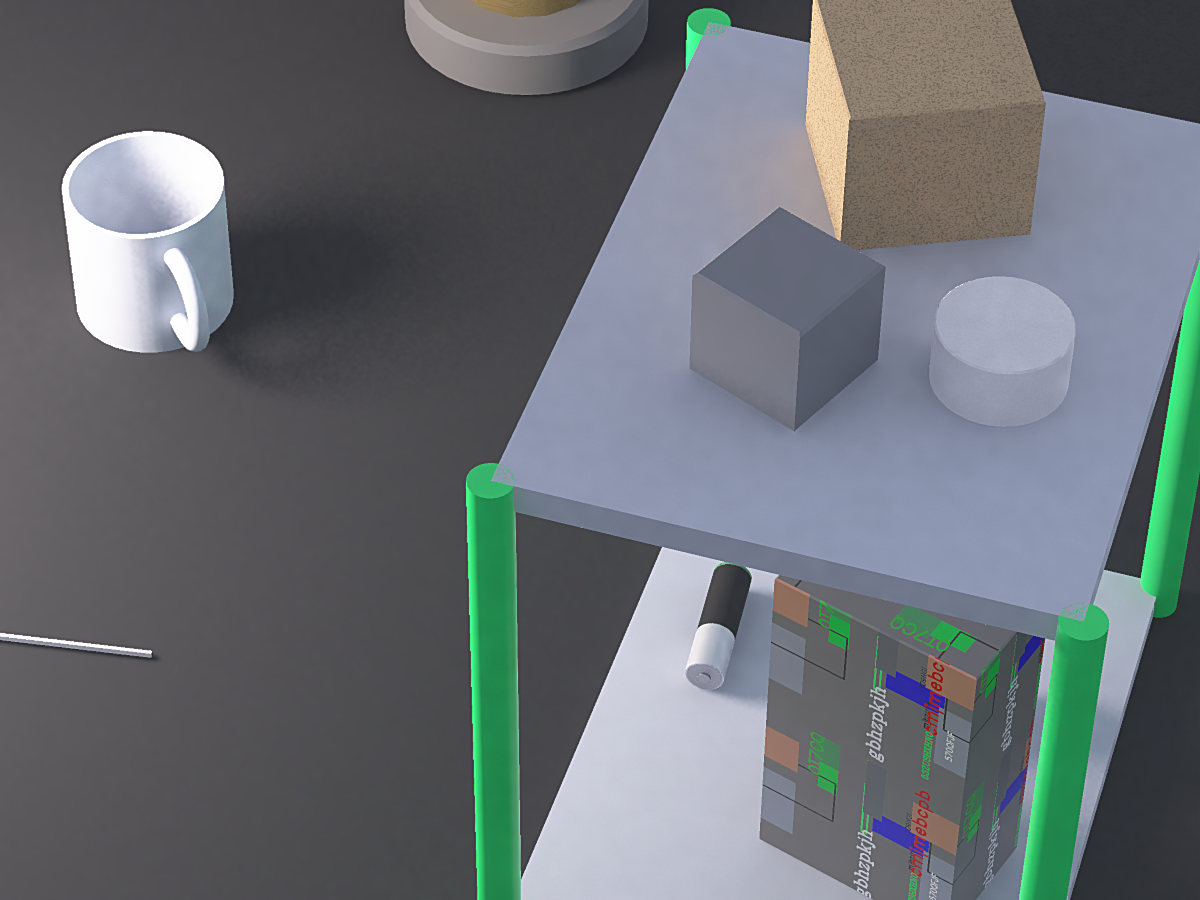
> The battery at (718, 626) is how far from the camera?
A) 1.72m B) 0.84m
A
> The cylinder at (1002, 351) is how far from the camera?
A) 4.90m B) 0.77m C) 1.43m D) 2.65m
C
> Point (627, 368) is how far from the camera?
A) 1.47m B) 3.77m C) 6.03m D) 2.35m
A
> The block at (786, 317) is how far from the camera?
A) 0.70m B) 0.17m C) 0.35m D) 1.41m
D
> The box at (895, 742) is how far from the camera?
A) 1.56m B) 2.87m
A
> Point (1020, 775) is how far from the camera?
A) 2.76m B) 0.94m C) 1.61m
C
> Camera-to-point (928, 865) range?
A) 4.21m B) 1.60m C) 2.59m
B
